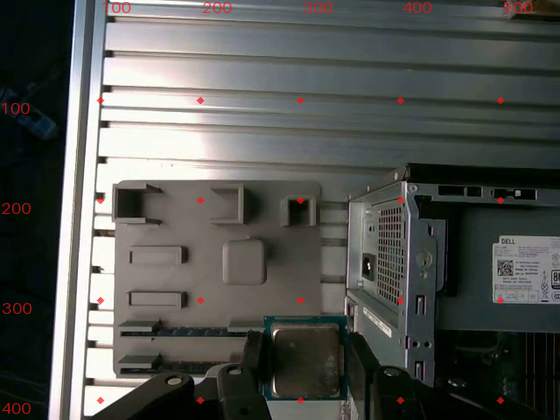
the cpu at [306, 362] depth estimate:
15 cm.
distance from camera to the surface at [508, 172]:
21 cm.
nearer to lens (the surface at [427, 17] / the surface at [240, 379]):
The surface at [240, 379].
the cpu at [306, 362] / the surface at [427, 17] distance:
41 cm.
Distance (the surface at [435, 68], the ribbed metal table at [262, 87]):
20 cm.
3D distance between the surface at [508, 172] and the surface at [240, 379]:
20 cm.
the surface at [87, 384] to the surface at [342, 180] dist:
35 cm.
